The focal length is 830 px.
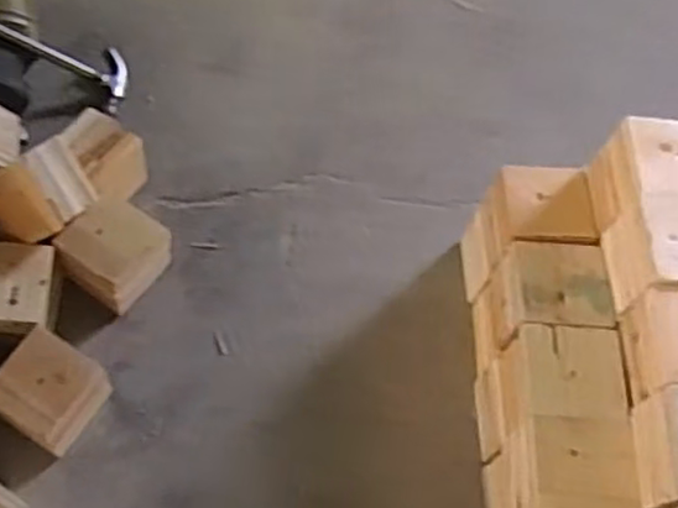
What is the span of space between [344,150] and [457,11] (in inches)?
12.33

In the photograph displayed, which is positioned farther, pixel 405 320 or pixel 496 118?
pixel 496 118

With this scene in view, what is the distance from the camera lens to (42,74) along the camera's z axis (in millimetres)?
1089

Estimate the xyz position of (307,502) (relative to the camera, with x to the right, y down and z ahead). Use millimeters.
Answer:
(-35, 265, 870)

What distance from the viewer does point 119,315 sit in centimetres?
95.5

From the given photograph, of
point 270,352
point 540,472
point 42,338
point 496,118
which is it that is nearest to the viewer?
point 540,472

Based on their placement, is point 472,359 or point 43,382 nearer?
point 43,382

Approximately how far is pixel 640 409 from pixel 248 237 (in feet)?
1.608

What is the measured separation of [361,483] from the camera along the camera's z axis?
2.932ft

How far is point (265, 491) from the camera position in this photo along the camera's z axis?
0.870m

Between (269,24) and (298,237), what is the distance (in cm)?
37.1

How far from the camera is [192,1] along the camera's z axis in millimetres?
1250

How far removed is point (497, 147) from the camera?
1.124m

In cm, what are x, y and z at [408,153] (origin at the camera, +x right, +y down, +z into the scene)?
(8.8, -13.1, 111.4)

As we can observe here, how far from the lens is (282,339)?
38.08 inches

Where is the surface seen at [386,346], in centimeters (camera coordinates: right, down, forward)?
(5.3, 11.0, 97.8)

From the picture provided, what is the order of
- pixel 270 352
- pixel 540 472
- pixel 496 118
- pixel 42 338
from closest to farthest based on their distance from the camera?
1. pixel 540 472
2. pixel 42 338
3. pixel 270 352
4. pixel 496 118

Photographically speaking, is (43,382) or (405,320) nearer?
(43,382)

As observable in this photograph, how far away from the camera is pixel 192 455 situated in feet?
2.918

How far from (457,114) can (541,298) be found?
1.263 ft

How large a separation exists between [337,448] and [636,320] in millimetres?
332

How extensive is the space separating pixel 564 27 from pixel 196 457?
2.625 ft

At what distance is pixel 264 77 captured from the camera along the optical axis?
117.4 centimetres
